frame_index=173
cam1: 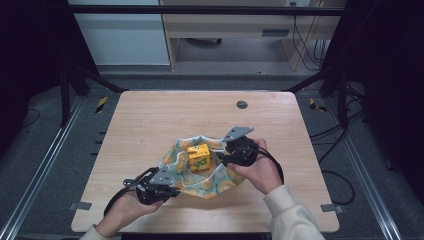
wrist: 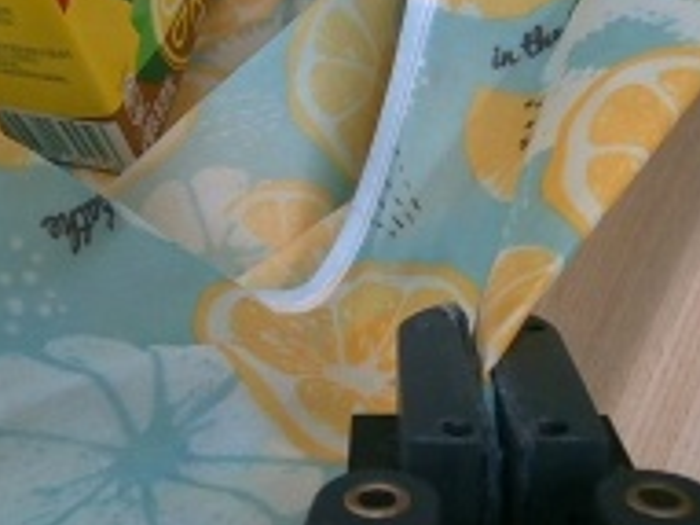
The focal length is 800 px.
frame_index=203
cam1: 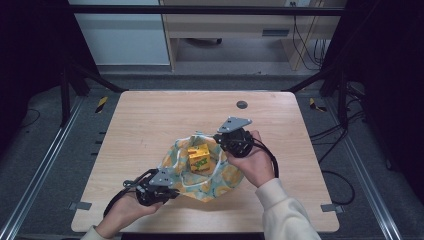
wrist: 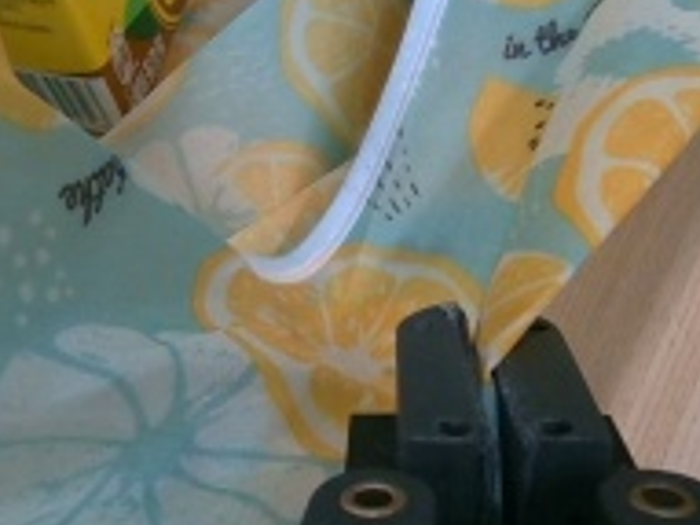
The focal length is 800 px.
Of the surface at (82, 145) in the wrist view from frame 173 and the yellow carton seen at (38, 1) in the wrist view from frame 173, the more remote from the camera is the surface at (82, 145) in the wrist view from frame 173.
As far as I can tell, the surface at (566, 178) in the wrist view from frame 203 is 10.7 cm from the camera.
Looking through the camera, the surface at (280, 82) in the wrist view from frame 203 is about 16.9 cm away.
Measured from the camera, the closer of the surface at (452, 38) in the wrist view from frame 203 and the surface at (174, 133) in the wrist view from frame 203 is the surface at (452, 38) in the wrist view from frame 203.
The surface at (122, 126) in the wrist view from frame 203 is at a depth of 16.9 cm.
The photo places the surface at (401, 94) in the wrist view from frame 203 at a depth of 14.0 cm.
